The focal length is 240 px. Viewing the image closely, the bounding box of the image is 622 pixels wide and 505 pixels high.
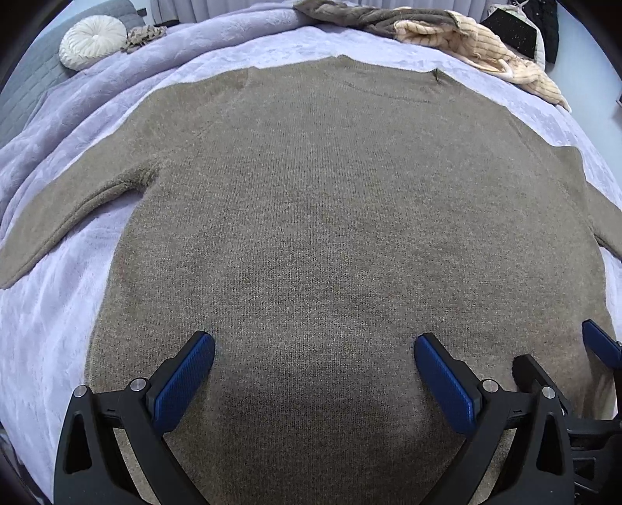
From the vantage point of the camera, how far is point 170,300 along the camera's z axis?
105 mm

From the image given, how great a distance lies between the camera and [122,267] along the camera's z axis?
0.109 m

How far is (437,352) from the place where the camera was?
82mm

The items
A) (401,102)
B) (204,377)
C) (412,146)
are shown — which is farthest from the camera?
(401,102)

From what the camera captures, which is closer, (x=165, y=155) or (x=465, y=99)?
(x=165, y=155)

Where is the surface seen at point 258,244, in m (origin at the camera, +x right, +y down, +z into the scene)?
(-0.026, -0.010, 0.114)

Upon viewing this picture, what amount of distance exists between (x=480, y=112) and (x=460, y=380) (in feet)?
0.839

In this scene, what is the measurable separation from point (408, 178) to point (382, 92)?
0.114 m

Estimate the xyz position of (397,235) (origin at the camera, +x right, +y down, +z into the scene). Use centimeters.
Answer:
(4.2, -1.5, 11.4)

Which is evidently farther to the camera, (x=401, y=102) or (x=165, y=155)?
(x=401, y=102)

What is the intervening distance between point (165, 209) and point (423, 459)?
0.190 meters

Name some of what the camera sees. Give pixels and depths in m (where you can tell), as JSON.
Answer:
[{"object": "brown knit sweater", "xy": [311, 232], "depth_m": 0.115}, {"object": "lavender blanket", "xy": [58, 330]}]

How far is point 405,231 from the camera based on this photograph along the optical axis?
0.115m

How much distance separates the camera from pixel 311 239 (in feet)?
0.375

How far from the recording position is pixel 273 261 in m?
0.111

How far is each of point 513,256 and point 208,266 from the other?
0.545 feet

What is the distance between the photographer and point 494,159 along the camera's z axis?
0.134m

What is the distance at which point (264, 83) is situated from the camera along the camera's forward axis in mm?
175
